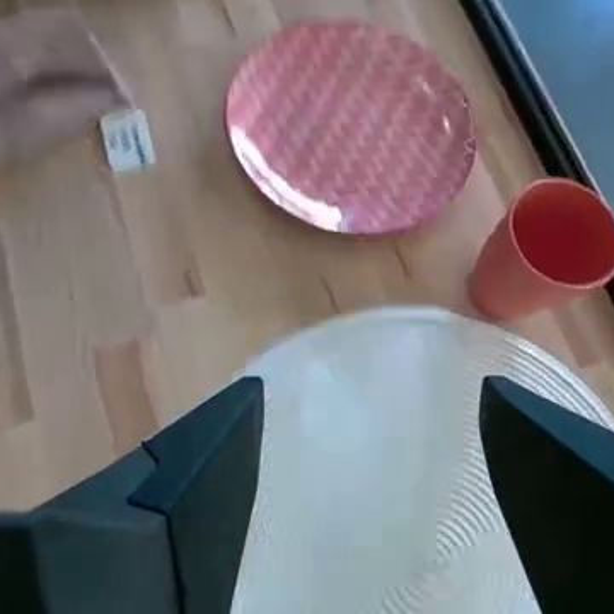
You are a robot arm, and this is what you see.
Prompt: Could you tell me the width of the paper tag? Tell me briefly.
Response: Something like 3.6 centimetres.

